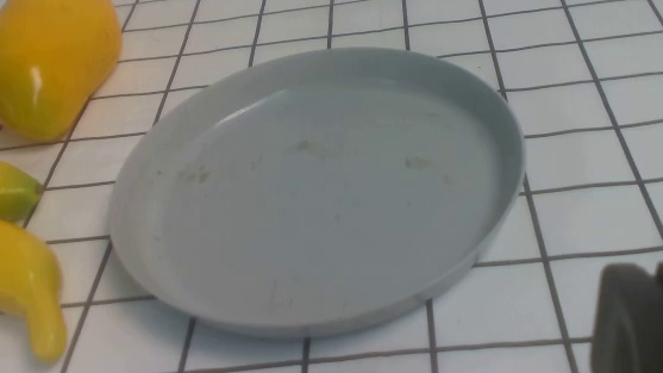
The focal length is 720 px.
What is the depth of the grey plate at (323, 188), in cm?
33.6
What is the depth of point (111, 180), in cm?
40.3
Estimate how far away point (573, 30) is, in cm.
46.1
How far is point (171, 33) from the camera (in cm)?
52.8
